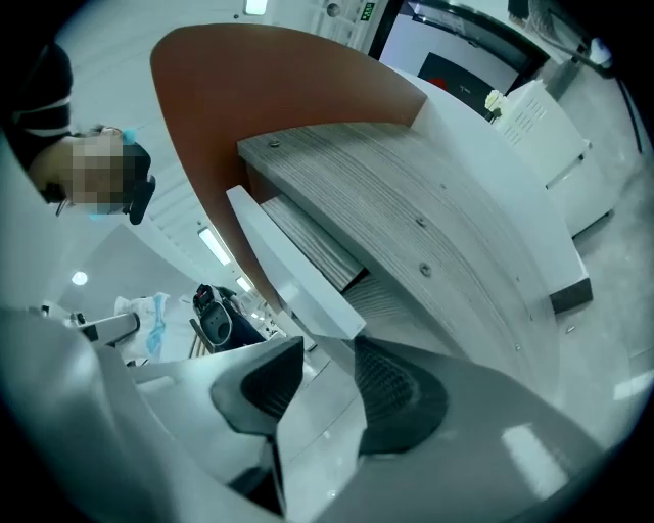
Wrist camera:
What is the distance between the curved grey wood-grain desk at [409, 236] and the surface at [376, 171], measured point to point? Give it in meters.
~0.062m
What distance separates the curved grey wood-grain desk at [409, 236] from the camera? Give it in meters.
~0.084m
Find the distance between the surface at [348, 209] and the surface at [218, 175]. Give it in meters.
~0.110m
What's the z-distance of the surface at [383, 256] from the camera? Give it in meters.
~0.073m
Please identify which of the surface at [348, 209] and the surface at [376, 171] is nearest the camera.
The surface at [348, 209]
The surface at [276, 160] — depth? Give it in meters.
~0.088m
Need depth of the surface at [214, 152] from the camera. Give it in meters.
~0.084m
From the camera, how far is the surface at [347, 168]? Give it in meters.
~0.100m
